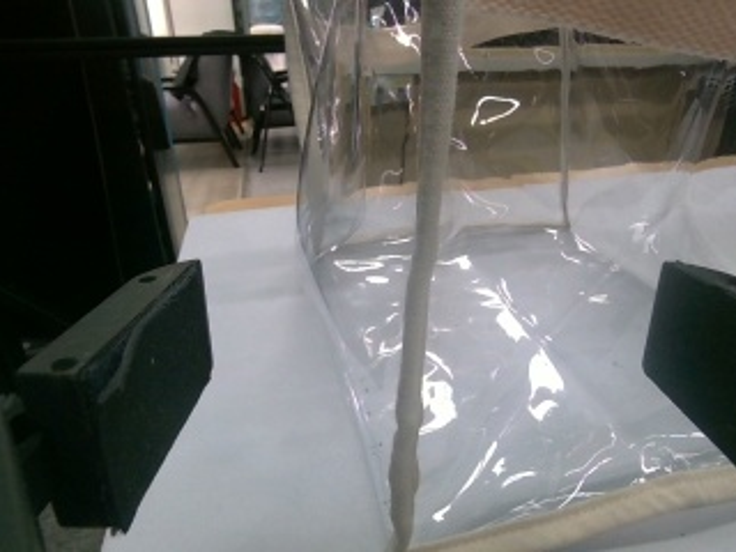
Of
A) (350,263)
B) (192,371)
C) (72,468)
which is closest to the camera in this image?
(72,468)

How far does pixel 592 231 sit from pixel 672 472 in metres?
0.247

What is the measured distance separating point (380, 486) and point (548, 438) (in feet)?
0.238

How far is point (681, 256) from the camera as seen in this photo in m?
0.355

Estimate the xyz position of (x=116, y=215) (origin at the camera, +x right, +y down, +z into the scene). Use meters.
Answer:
(-0.626, -0.152, 1.245)

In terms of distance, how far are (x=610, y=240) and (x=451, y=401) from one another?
0.751ft

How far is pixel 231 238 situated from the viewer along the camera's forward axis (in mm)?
396

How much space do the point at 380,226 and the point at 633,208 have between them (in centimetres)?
22.9

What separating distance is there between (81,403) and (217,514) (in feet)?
0.443

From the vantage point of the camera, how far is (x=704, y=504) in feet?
0.554

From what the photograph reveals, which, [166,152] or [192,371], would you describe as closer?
[192,371]

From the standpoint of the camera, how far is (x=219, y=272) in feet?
1.133

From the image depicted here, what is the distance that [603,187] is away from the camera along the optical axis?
488mm

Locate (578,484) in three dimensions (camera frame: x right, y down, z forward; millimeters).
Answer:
(78, 77, 182)

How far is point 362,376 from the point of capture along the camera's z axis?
0.796ft

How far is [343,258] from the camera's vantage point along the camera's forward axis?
0.358 metres

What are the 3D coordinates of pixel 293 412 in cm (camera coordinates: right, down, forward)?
(-3.3, 6.1, 22.1)

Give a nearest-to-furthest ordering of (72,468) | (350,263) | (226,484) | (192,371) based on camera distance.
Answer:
(72,468), (192,371), (226,484), (350,263)

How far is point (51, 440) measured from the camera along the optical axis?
0.063 meters

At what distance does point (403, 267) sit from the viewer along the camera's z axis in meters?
0.342

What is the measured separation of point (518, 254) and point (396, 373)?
0.160 meters

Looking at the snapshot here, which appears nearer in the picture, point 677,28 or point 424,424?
point 677,28

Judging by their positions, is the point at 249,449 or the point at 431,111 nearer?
the point at 431,111
